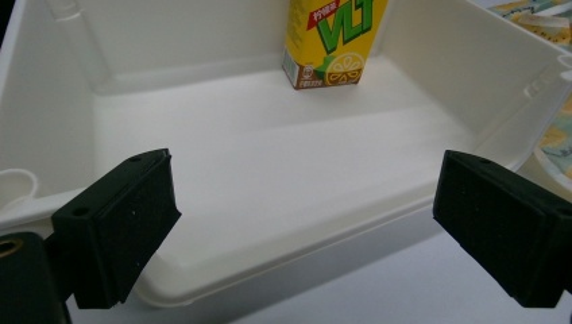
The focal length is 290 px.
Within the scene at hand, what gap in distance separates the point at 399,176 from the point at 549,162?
10.6cm

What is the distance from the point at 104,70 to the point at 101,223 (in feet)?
0.706

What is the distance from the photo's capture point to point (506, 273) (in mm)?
72

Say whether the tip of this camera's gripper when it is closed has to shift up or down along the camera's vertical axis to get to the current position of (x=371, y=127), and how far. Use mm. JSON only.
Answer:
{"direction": "up", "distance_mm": 30}

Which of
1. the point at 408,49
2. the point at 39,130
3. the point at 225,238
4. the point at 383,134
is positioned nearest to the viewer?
the point at 39,130

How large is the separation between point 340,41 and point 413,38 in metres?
0.091

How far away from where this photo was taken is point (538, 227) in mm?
63

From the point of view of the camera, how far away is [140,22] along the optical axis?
0.732ft

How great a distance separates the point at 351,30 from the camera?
0.227 metres

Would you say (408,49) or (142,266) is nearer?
(142,266)

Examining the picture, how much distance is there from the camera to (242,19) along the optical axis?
25.2 cm

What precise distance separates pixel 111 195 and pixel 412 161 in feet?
0.660

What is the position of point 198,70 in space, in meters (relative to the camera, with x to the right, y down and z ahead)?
(-0.078, -0.082, 0.261)

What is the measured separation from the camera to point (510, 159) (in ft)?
0.621

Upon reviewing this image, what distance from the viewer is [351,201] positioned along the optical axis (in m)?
0.189

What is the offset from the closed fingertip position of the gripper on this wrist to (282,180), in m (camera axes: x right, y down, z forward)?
(-0.012, 0.010, 0.083)

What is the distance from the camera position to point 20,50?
13.4 cm

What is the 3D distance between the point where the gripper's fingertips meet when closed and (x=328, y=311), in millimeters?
81

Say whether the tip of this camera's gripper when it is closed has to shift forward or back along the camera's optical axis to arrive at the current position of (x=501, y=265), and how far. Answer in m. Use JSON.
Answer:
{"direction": "back", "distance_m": 0.039}

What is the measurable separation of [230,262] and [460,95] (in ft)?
0.740

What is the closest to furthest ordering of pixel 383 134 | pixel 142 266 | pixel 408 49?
pixel 142 266 < pixel 383 134 < pixel 408 49

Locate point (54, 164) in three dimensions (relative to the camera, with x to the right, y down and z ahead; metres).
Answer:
(-0.097, 0.001, 0.121)

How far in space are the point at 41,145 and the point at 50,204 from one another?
7.2 cm

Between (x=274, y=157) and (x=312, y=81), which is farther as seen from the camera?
(x=312, y=81)

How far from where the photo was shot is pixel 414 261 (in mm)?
168

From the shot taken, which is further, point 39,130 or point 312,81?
point 312,81

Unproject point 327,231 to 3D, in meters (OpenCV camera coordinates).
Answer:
(0.022, 0.036, 0.154)
